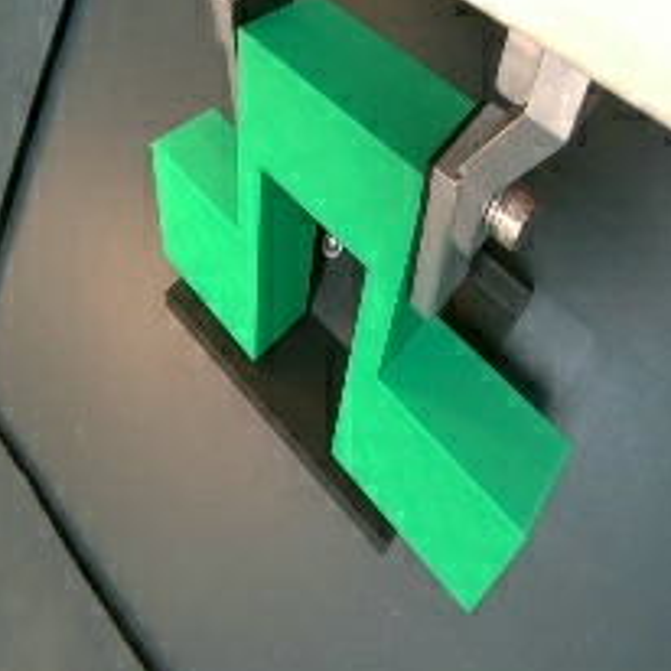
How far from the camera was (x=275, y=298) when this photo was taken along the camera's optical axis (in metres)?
0.195

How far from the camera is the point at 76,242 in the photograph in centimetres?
28.5

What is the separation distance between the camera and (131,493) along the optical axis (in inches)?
11.01

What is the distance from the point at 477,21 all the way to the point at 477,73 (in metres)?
0.015

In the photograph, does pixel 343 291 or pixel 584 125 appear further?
pixel 343 291

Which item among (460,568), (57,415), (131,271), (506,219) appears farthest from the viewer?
(57,415)

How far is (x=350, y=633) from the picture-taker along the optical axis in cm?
23.4

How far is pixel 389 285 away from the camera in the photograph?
13.5 cm

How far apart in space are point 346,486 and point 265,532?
7.4 cm

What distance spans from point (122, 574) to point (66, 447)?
0.215ft

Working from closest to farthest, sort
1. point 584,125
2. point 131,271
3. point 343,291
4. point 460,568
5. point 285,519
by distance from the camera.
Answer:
point 460,568 < point 584,125 < point 343,291 < point 285,519 < point 131,271

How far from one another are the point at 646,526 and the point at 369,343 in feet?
0.385

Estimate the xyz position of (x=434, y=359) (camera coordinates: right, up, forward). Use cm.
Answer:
(3.1, -0.6, 16.2)

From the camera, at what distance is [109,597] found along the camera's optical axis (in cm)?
29.1

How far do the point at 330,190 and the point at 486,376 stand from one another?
0.068 meters

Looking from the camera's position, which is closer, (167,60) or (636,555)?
(636,555)

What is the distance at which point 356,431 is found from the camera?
0.572ft

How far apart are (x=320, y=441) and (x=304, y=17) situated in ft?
0.372

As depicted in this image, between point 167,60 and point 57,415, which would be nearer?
point 167,60

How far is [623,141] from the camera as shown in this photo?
0.591 feet

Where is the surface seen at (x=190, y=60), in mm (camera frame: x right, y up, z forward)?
(-73, 104, 247)

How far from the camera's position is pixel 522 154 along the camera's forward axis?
97mm

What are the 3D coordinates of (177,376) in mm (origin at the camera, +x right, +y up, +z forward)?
(-82, -16, 262)
